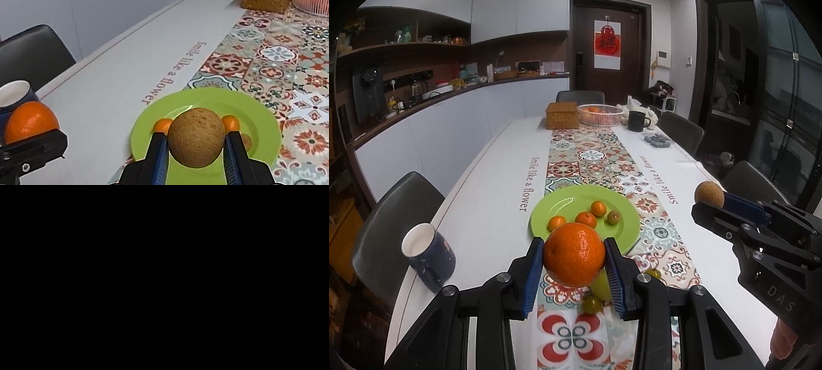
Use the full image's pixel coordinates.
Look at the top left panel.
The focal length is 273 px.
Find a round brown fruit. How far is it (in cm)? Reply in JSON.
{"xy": [197, 137], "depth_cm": 10.8}
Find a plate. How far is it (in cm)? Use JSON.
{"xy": [258, 116], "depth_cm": 41.5}
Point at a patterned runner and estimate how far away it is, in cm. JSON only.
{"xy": [280, 54], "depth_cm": 62.6}
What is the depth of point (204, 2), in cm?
101.9
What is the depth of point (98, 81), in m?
0.555
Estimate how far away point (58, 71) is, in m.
0.617
